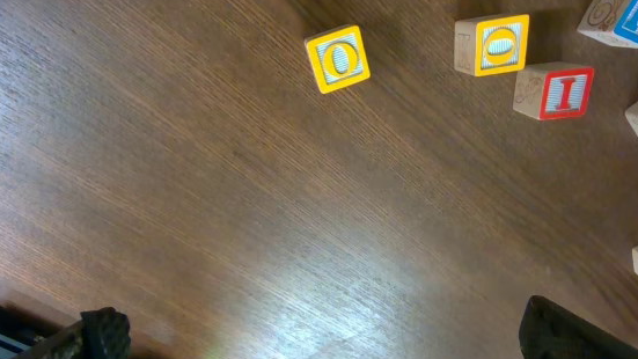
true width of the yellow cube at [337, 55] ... 3.0 centimetres
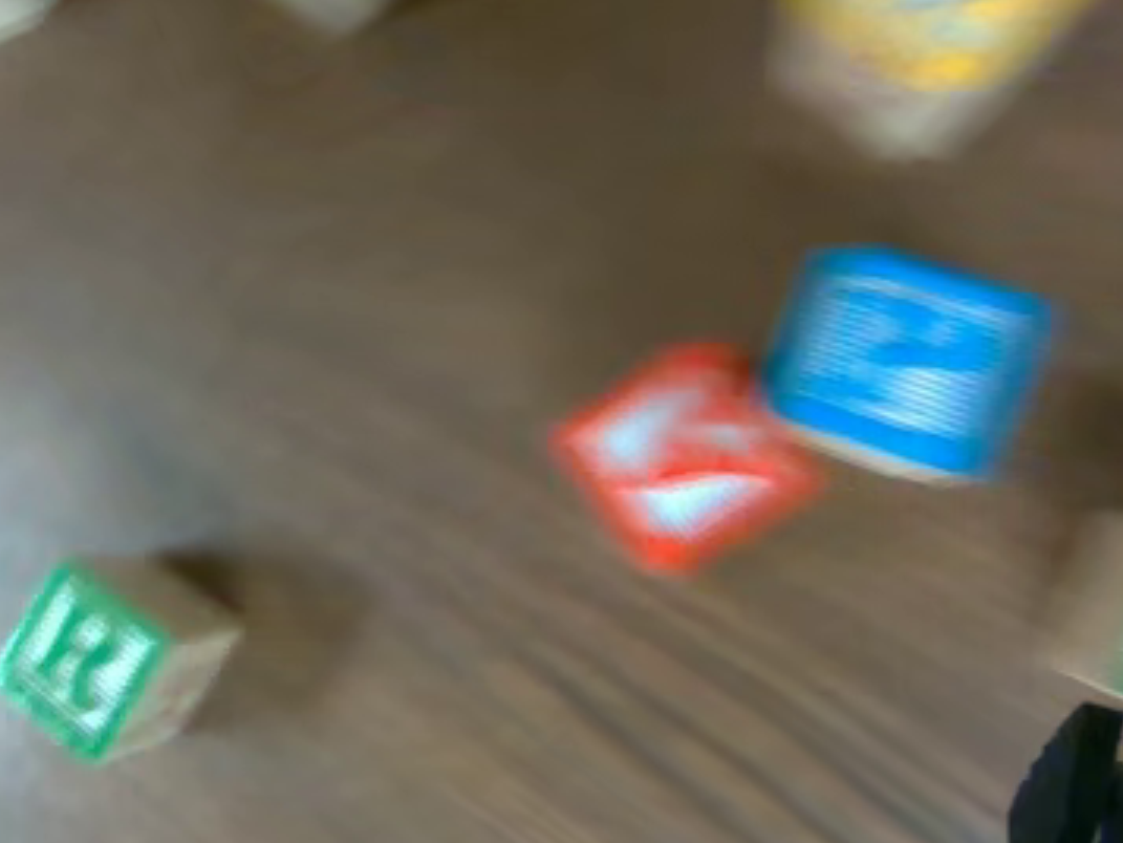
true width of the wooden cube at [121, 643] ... 4.0 centimetres
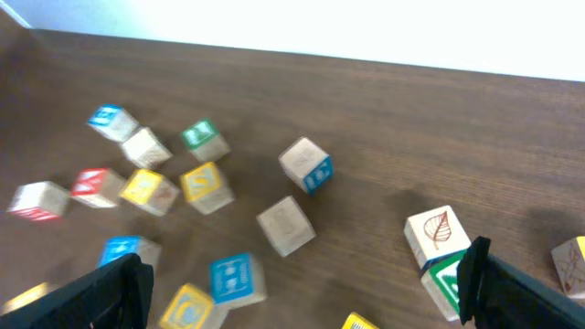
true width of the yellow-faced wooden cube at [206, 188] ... 3.6 centimetres
